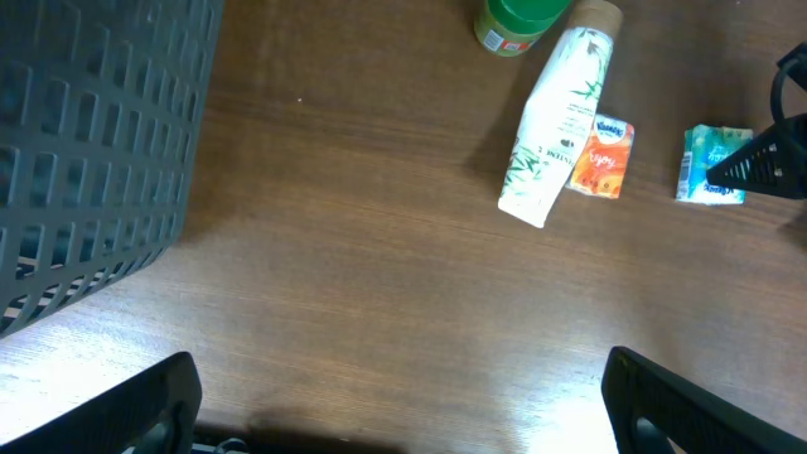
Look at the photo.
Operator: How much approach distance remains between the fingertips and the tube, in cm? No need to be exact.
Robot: 33
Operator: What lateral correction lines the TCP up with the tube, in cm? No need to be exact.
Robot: 15 to the right
